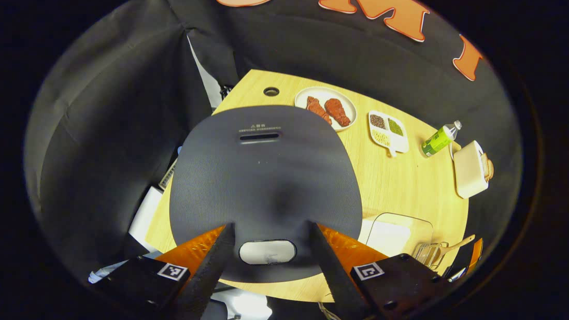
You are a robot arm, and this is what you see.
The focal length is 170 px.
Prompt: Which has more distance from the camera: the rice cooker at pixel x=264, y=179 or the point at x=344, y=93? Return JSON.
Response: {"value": "point at x=344, y=93"}

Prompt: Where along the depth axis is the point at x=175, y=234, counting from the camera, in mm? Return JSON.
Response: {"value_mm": 144}

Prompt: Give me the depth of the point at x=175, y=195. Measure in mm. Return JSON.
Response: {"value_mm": 168}

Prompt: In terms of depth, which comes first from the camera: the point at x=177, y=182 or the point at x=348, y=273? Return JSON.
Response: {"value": "point at x=348, y=273"}

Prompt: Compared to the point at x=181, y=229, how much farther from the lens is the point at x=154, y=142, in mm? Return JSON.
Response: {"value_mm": 561}

